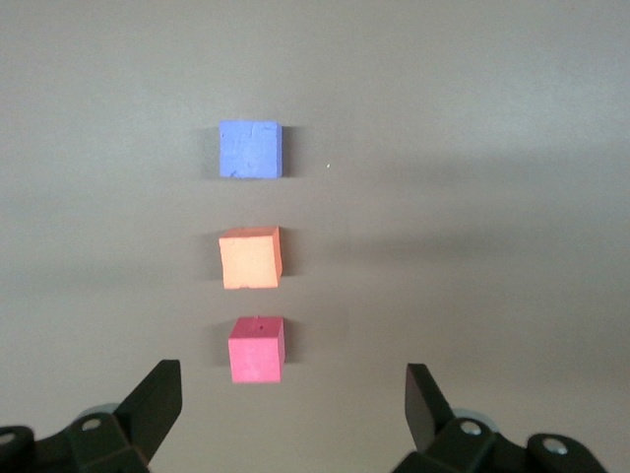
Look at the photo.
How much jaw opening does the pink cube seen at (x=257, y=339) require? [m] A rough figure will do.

0.07 m

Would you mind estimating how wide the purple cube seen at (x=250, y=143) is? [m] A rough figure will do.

0.06 m

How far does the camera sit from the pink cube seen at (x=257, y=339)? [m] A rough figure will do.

0.45 m

